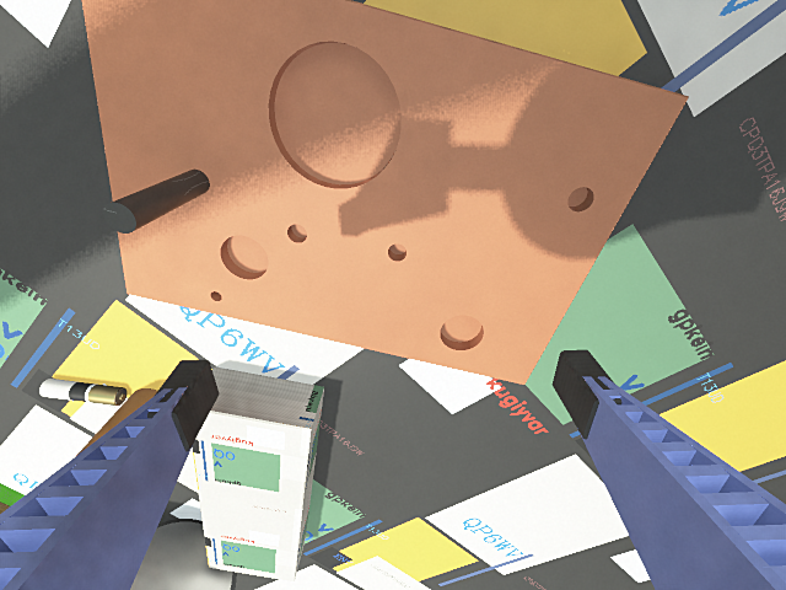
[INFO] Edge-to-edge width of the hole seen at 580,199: 0.9 cm
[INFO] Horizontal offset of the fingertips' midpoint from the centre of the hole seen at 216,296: 8.9 cm
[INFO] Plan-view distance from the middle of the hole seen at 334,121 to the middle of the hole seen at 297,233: 4.7 cm
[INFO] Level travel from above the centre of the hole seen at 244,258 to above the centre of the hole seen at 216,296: 2.7 cm
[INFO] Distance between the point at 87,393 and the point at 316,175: 19.0 cm
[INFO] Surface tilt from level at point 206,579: 90°
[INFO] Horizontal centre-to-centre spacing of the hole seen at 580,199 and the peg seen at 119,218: 14.8 cm
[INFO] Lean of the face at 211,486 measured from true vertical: 90°
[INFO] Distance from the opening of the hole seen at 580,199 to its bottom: 0.7 cm
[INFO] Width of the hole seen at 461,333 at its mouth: 2.0 cm
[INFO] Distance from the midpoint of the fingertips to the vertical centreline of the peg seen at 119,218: 8.6 cm
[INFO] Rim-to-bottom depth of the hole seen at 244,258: 0.7 cm
